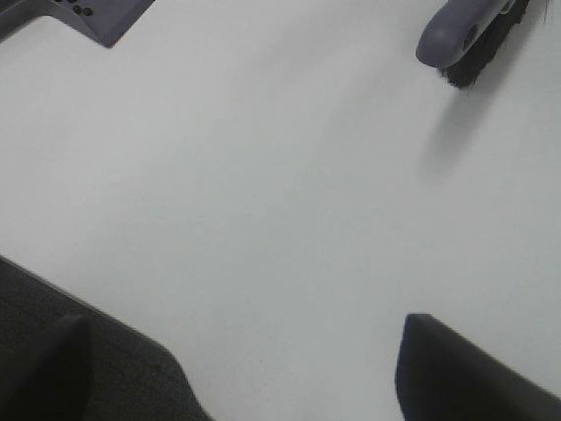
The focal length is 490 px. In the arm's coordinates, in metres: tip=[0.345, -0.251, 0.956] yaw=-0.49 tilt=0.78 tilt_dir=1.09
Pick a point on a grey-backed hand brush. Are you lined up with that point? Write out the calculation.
Grey-backed hand brush: at (460, 40)
Going straight down, the gripper lands at: (239, 407)
Error right in the picture: about 0.134 m
Error up in the picture: about 0.204 m
Picture right, in the arm's axes = (cos(yaw), sin(yaw)) = (cos(-0.49), sin(-0.49)) = (0.882, -0.471)
Picture up, in the arm's axes = (-sin(yaw), cos(yaw)) = (0.471, 0.882)
Move = error right * picture right + error up * picture up = 0.134 * (0.882, -0.471) + 0.204 * (0.471, 0.882) = (0.214, 0.117) m
Target = tip + move = (0.345, -0.251) + (0.214, 0.117) = (0.559, -0.134) m
Distance to move = sqrt(0.214^2 + 0.117^2) = 0.244 m
Lined up (within 0.02 m)? 0.244 >= 0.02, so no
